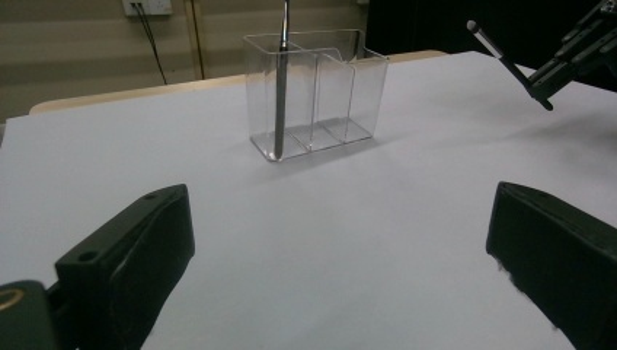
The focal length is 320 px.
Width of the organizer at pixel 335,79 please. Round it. 13 centimeters
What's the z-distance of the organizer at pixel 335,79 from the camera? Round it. 28 centimeters
